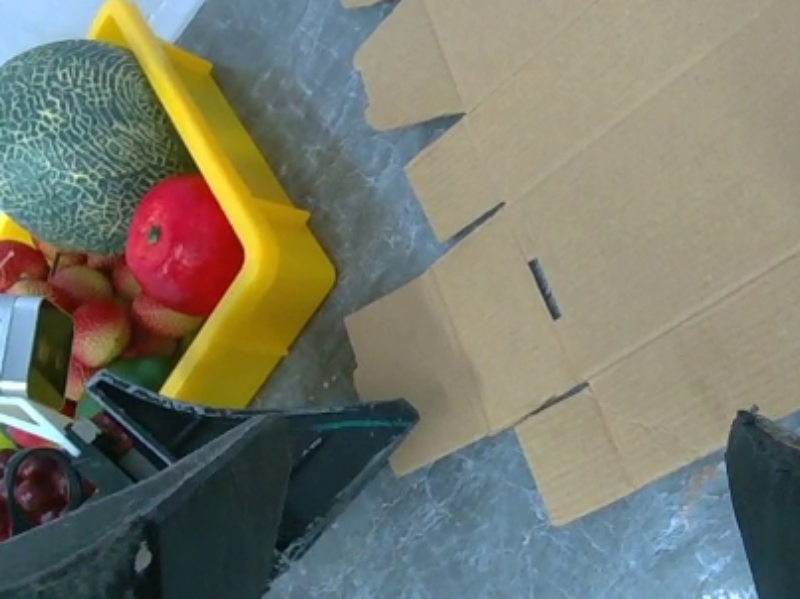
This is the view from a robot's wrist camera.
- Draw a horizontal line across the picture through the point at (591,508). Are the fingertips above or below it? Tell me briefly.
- The fingertips appear above the point at (591,508) in the picture.
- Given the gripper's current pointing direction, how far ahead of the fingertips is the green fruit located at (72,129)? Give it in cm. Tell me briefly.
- The green fruit located at (72,129) is 26 centimetres ahead.
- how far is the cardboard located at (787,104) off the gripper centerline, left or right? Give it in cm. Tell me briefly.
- My estimate is 10 centimetres to the right.
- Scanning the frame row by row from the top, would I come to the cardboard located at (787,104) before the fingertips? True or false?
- True.
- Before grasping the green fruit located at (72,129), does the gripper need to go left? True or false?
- True.
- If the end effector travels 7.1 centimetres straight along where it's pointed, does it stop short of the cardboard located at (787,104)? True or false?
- True.
